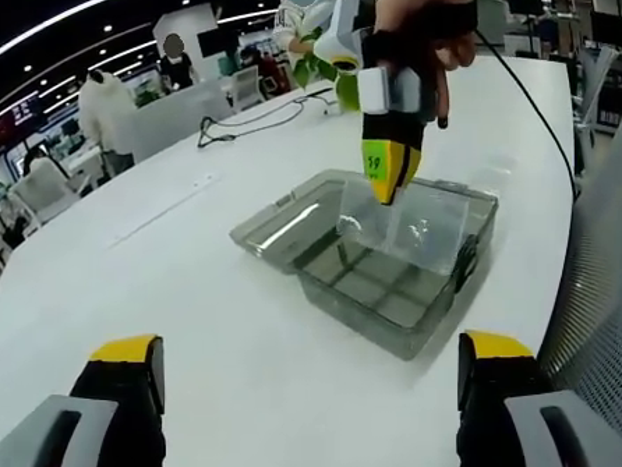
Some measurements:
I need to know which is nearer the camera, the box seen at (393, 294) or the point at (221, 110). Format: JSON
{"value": "box seen at (393, 294)"}

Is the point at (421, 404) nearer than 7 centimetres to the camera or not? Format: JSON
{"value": false}

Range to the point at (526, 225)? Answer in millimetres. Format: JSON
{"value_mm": 251}

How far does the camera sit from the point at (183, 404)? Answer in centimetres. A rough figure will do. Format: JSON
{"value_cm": 19}

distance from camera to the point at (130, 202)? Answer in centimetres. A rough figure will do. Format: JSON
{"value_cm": 62}

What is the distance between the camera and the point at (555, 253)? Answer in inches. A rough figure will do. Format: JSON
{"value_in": 8}

